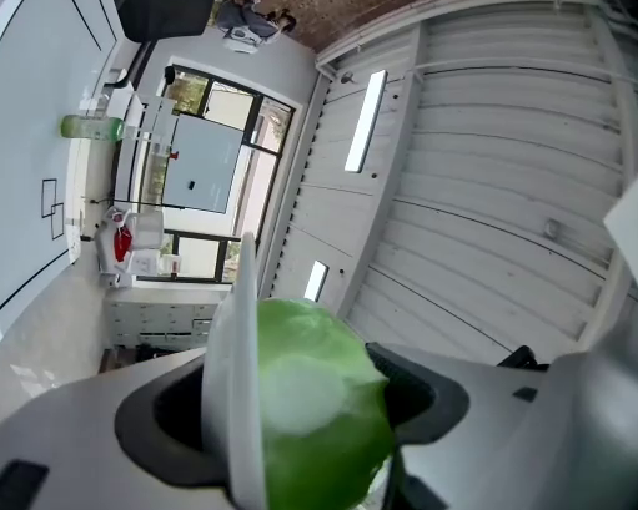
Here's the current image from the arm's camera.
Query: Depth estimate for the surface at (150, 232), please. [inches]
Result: Approximately 56.9 in.
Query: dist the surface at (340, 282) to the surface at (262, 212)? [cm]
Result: Approximately 205.1 cm.
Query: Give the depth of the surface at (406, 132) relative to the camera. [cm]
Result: Approximately 156.4 cm.
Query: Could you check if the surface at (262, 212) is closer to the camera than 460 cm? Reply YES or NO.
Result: YES.
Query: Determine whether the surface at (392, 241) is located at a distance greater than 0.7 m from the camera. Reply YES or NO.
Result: YES.
